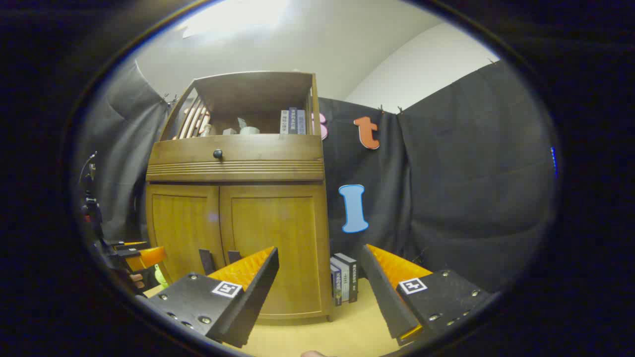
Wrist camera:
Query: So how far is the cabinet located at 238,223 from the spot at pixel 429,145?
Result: ~1200 mm
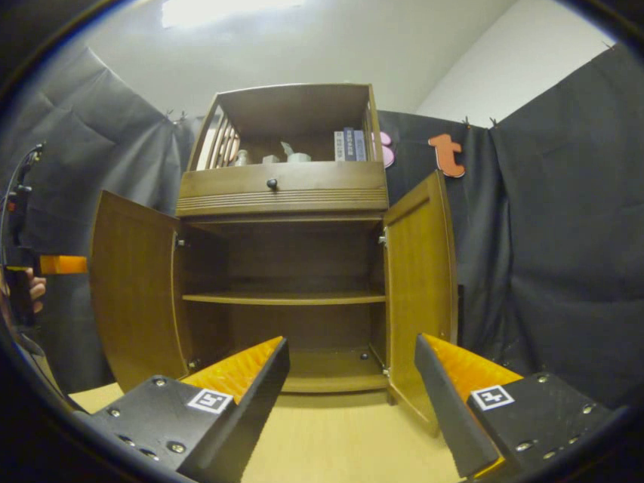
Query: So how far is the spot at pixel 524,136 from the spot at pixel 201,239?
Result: ~1593 mm
